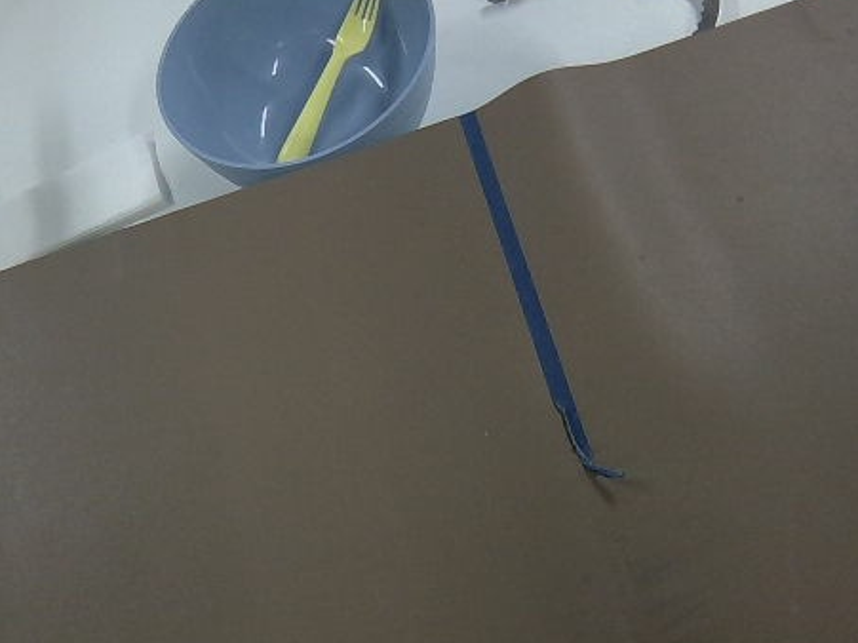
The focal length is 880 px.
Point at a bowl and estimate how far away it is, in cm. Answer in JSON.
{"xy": [244, 59], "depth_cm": 64.9}
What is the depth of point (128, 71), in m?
0.759
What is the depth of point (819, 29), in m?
0.490
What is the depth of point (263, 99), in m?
0.656
